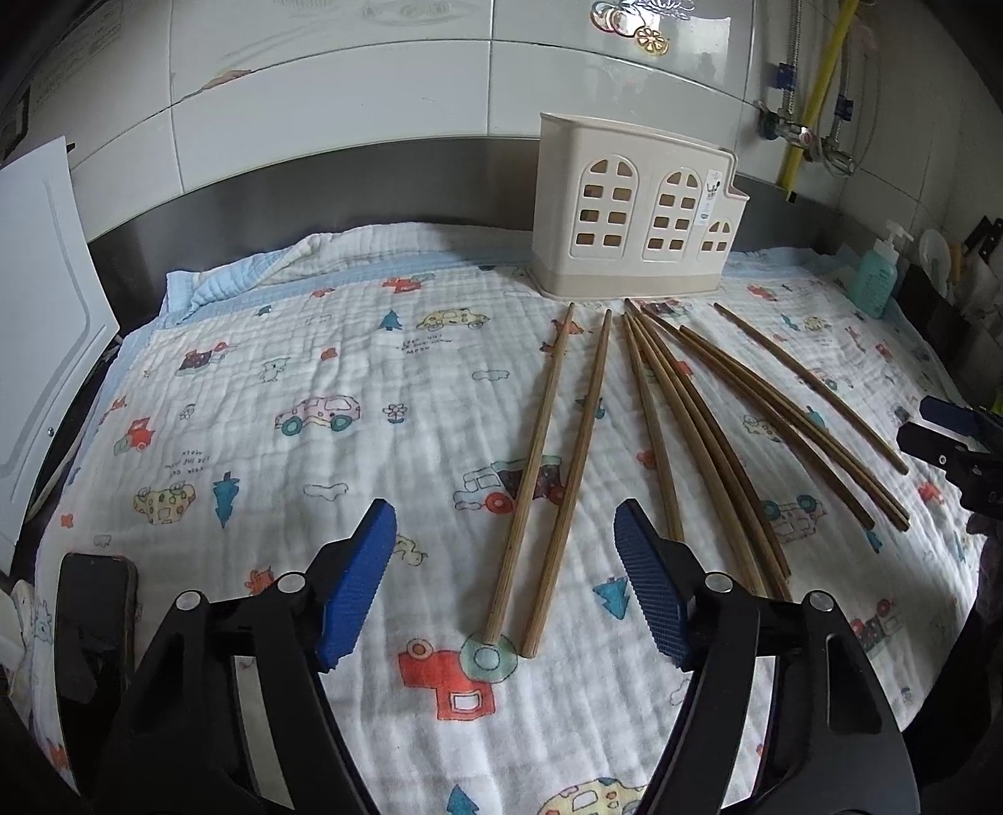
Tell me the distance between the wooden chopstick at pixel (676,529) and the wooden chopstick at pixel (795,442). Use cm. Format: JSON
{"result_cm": 11.9}
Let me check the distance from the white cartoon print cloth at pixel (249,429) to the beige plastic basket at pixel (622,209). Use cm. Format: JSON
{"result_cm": 28.5}
